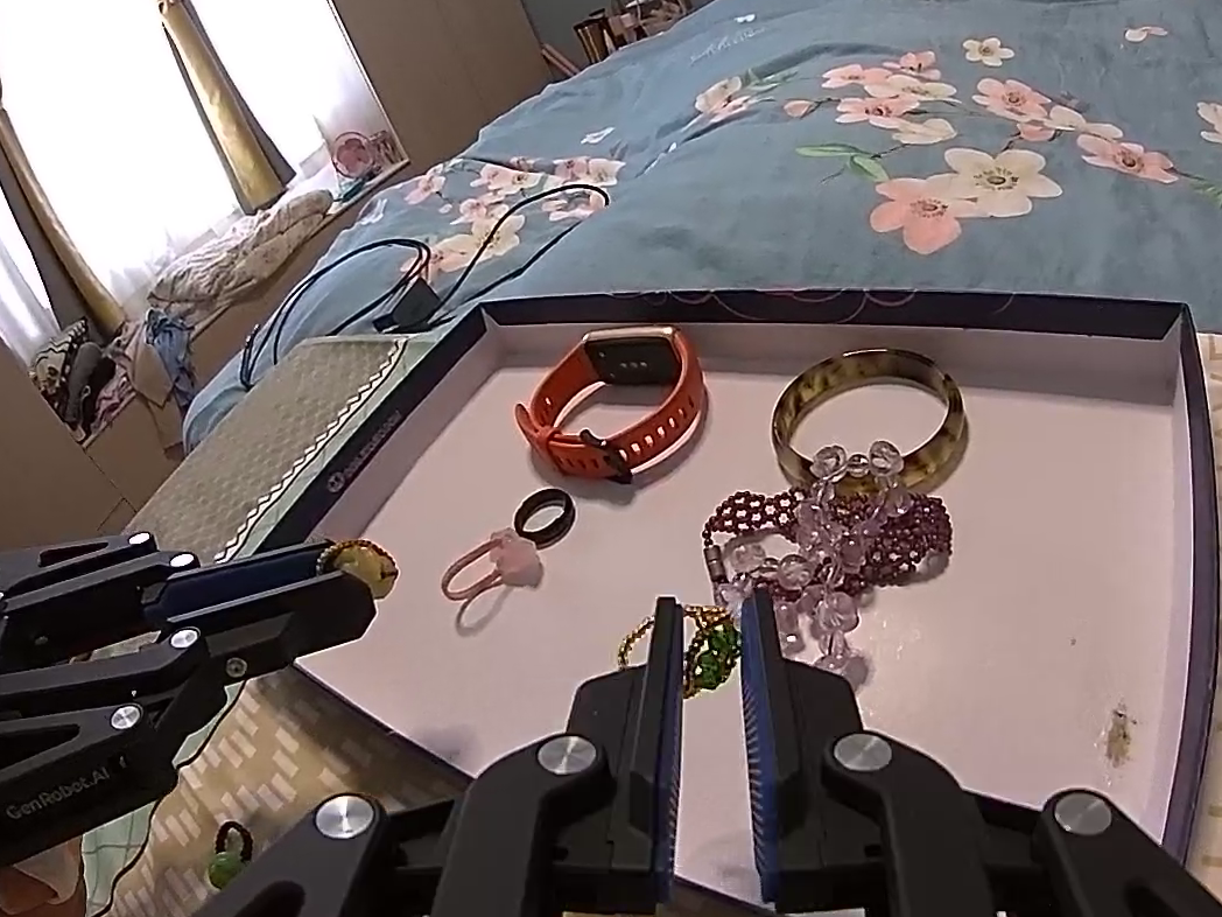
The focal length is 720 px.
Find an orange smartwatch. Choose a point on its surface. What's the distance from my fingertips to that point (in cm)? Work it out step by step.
Where the fingertips would meet: at (712, 639), depth ≈ 12.9 cm
Orange smartwatch: at (646, 354), depth ≈ 26.9 cm
Forward = object depth − fingertip depth = 26.9 − 12.9 = 14.0 cm
Right of the fingertips ≈ -2.4 cm
Down from the fingertips ≈ -7.0 cm
Distance = √(forward² + right² + down²) = √(14.0² + (-2.4)² + (-7.0)²) = 15.8 cm
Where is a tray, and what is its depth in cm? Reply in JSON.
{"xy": [1074, 606], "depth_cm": 16.0}
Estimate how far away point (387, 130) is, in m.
2.171
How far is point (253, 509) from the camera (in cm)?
32.2
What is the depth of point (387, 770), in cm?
18.7
